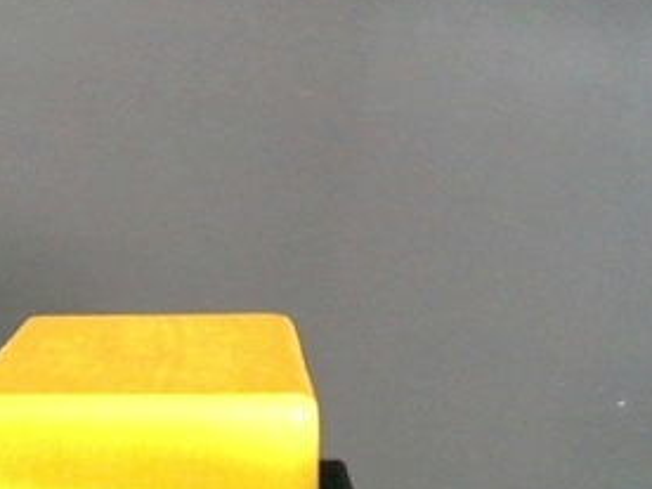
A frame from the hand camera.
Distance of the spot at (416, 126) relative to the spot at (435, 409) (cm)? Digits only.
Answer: 18.7
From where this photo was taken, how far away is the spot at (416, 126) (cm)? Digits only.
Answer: 58.6
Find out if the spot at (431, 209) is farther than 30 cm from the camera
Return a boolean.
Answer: true
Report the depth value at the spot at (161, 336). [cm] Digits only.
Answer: 15.1
